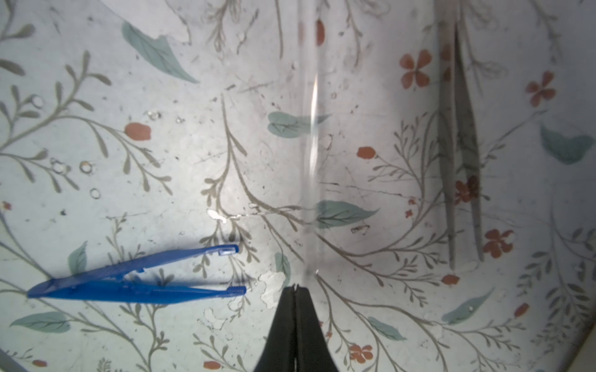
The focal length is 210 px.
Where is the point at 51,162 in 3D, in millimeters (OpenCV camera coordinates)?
(-110, -8, 93)

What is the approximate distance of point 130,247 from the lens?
0.346 ft

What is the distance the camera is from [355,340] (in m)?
0.123

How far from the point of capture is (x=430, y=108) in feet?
0.291

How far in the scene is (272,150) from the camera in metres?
0.093

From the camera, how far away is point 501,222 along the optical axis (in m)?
0.103

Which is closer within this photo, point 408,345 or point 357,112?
point 357,112

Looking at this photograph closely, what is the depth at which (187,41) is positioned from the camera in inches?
3.19

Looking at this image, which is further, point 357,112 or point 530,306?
point 530,306

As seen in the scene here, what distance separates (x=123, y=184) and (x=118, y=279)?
0.045 metres

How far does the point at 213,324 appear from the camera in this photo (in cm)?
11.9

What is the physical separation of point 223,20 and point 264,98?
0.030 m

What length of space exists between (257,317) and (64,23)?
0.493 ft

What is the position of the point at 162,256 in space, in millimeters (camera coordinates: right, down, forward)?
(-66, 35, 103)

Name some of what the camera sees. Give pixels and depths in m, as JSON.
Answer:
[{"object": "thin rod", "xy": [312, 145], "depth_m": 0.092}, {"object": "dark blue tweezers", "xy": [136, 281], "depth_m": 0.110}]

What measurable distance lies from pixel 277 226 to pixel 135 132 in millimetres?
74

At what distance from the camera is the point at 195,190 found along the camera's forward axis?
97 mm

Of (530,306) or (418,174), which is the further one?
(530,306)
